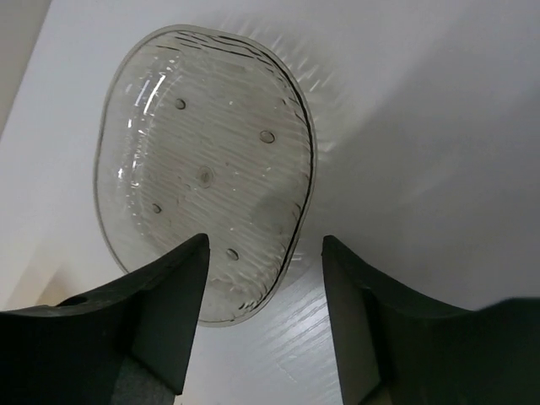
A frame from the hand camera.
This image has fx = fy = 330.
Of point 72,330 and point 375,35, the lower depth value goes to point 72,330.
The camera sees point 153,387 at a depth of 83 millimetres.
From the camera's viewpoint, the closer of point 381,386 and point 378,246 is point 381,386.
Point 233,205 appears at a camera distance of 179 millimetres.
